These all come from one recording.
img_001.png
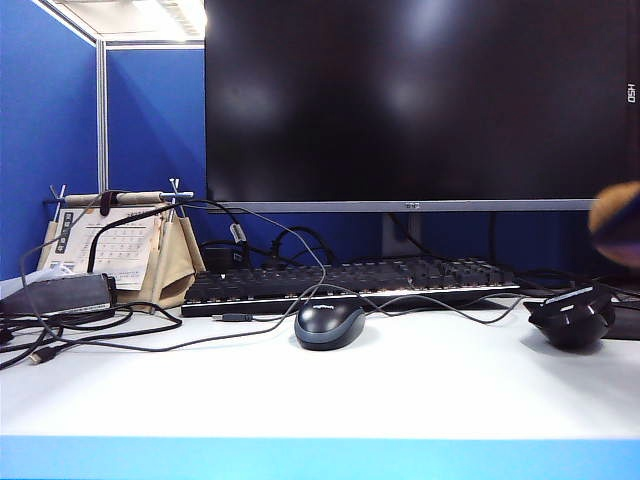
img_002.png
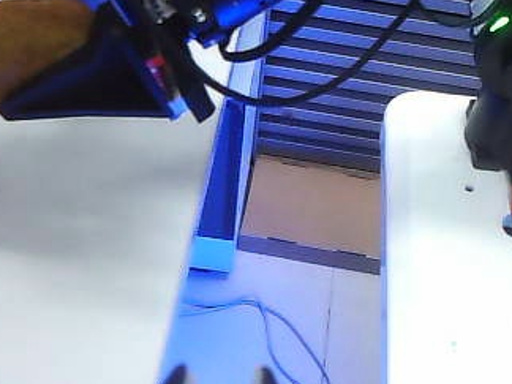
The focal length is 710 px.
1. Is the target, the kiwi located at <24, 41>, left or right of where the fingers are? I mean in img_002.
Left.
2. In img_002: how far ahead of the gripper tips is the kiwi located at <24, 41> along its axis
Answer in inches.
~9.5 in.
